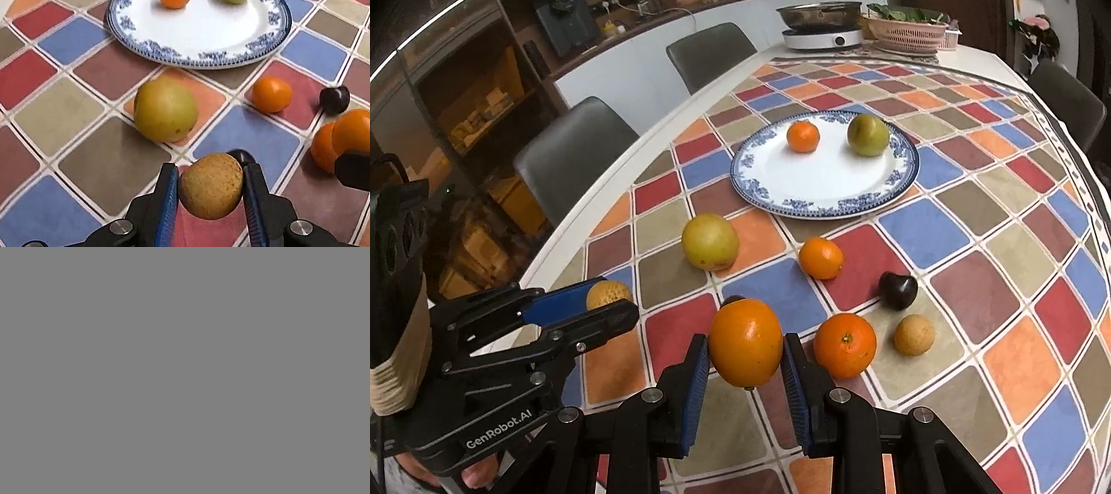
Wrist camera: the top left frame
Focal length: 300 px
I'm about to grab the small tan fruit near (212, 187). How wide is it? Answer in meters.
Close to 0.024 meters.
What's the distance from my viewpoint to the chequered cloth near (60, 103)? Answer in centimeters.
The camera is 24.6 centimeters from the chequered cloth near (60, 103).
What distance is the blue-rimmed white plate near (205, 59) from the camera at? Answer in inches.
11.0 inches or so.
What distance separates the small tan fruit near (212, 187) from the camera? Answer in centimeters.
About 10.6 centimeters.
